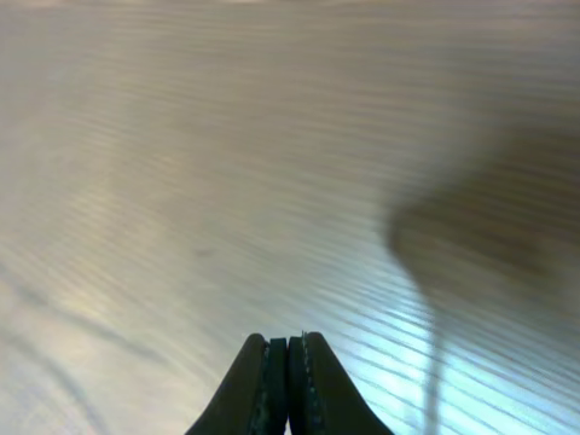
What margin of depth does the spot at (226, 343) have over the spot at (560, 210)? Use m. 0.062
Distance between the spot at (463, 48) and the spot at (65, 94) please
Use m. 0.232
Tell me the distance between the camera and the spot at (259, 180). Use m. 0.173
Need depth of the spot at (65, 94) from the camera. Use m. 0.246
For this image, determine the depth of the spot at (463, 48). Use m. 0.132
